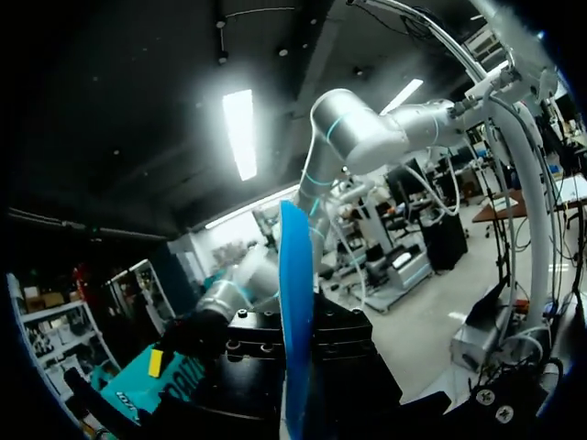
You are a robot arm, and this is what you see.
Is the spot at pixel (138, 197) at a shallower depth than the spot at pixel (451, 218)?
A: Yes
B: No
B: No
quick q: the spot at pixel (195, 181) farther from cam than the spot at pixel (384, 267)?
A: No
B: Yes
B: Yes
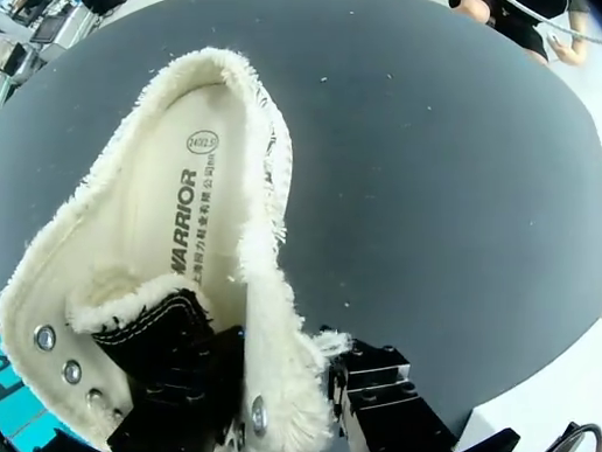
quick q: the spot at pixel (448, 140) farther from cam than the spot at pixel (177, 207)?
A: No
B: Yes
B: Yes
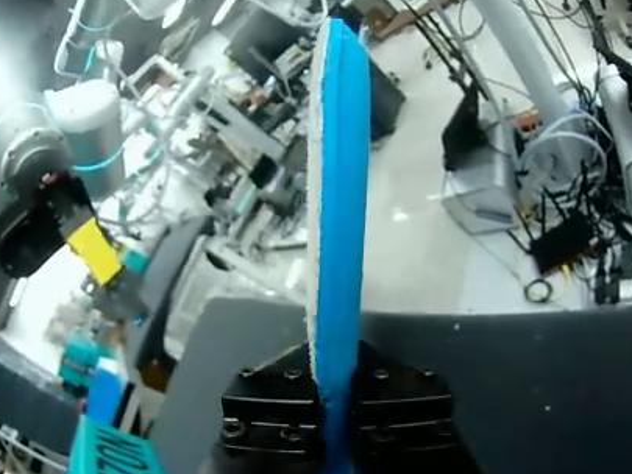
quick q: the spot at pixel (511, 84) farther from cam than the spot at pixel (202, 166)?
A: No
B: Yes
A: No
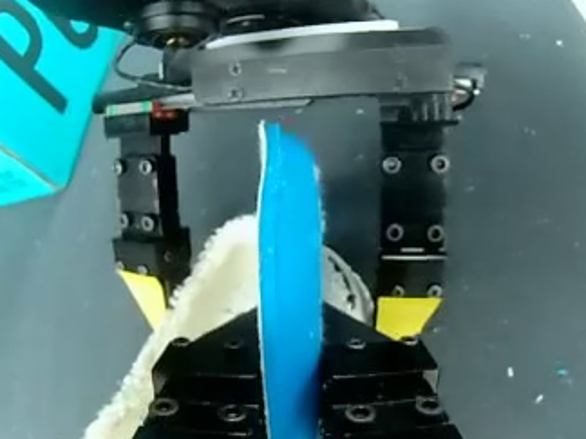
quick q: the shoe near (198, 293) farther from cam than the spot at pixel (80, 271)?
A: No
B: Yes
A: No
